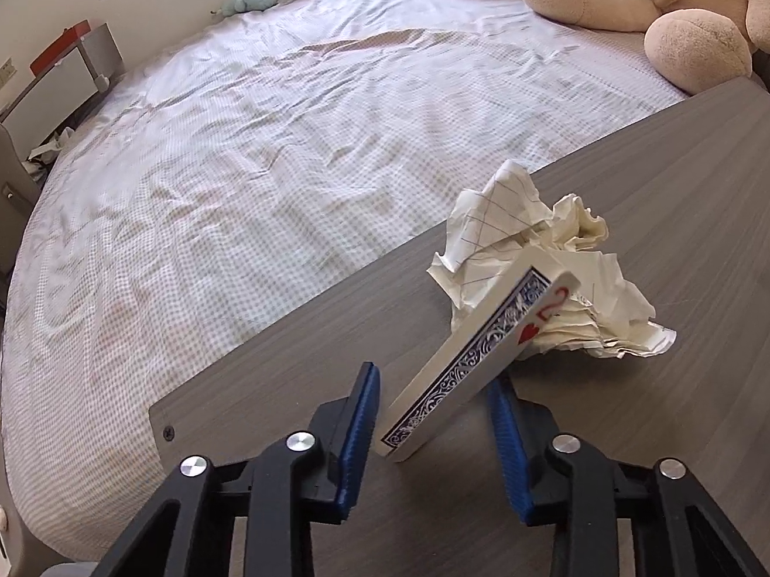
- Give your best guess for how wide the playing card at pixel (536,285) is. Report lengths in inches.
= 0.7
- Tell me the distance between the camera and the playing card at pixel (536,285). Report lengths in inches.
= 3.8
